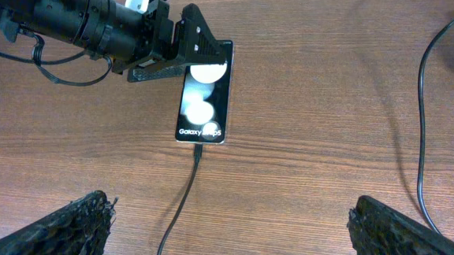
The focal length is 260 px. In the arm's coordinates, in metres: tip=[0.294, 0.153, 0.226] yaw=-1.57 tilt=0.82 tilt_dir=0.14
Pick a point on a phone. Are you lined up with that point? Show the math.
Phone: at (201, 124)
Going straight down, the gripper lands at: (260, 211)
Offset right in the image ≈ -0.079 m
Offset up in the image ≈ 0.113 m
Image right, in the arm's axes = (cos(yaw), sin(yaw)) = (cos(-1.57), sin(-1.57)) = (0.001, -1.000)
Image up, in the arm's axes = (-sin(yaw), cos(yaw)) = (1.000, 0.001)
Move = offset right · image right + offset up · image up = -0.079 · (0.001, -1.000) + 0.113 · (1.000, 0.001) = (0.113, 0.079) m
Goal = tip + move = (0.294, 0.153) + (0.113, 0.079) = (0.407, 0.232) m
Distance to move = √(0.113² + 0.079²) = 0.138 m
Lined up (within 0.02 m)? 0.138 ≥ 0.02, so no
